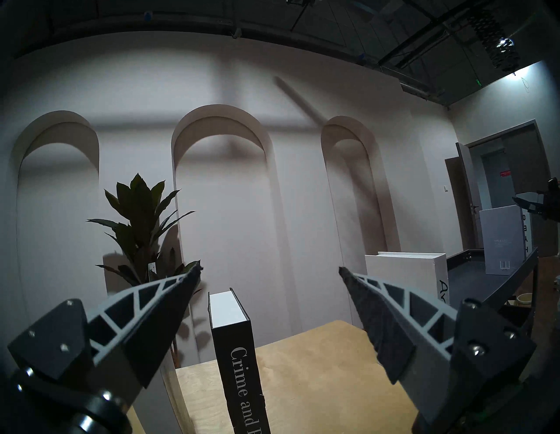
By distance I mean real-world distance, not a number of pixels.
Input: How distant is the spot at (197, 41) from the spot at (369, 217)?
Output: ~241.6 cm
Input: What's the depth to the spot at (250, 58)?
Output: It's about 182.6 cm away.
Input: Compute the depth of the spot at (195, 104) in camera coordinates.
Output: Around 157.1 cm.
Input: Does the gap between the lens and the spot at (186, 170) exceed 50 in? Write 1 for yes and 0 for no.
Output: 1
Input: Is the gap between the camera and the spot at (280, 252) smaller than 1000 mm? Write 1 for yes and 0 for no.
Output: 0
